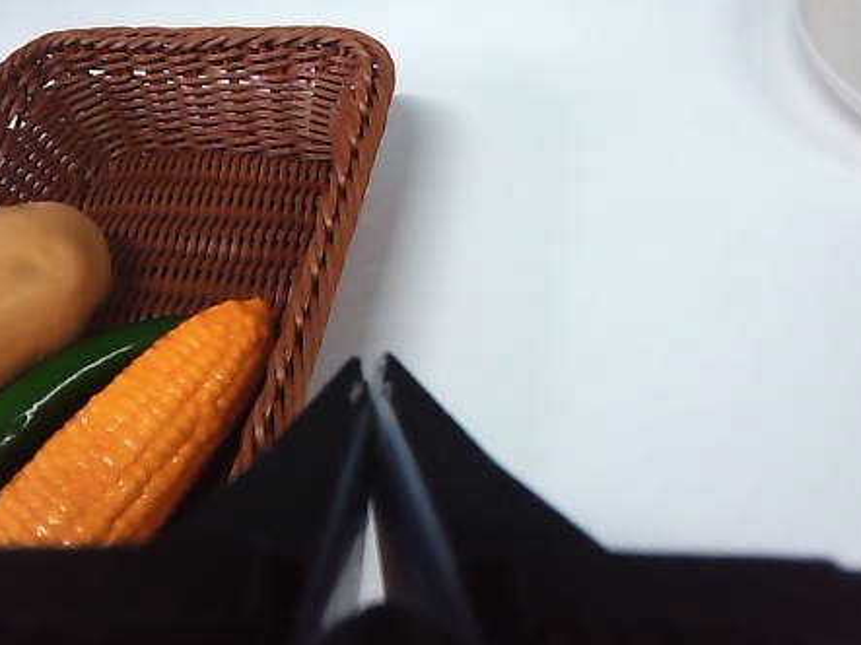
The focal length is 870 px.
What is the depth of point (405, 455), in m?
0.10
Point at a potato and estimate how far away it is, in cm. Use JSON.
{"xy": [4, 290], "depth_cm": 32.0}
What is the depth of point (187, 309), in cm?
37.4
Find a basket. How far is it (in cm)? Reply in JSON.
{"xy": [216, 146], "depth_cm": 43.2}
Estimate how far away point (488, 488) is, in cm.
9.0
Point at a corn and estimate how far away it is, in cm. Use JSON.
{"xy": [109, 476], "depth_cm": 27.1}
